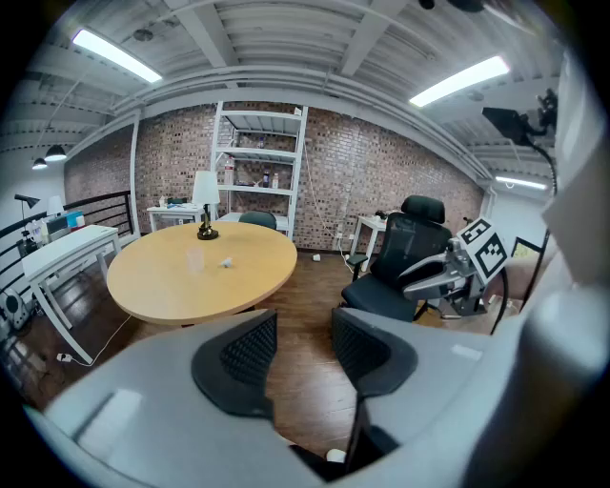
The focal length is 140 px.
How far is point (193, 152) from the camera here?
1.678 metres

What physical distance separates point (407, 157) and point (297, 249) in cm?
259.1

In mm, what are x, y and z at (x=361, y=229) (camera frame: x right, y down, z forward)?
(994, -250, 2453)

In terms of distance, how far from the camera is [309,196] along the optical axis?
2.178 meters

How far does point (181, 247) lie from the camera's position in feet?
1.985

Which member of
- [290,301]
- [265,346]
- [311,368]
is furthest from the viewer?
[290,301]

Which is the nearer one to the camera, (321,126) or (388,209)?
(321,126)

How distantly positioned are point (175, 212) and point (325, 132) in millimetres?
2275

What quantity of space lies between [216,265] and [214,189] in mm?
436

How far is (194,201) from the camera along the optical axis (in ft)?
2.105

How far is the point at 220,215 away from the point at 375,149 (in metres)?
2.737

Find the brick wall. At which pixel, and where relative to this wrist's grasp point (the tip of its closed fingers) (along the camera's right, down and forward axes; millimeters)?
(381, 180), offset (1283, -1121, 2061)

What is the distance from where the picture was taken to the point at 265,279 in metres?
0.500

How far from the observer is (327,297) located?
152.0 centimetres

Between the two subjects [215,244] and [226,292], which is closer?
[226,292]

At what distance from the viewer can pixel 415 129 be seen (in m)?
1.766

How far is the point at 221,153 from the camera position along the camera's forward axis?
140.8cm

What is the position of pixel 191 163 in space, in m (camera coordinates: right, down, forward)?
(-1.805, -1.260, 1.739)
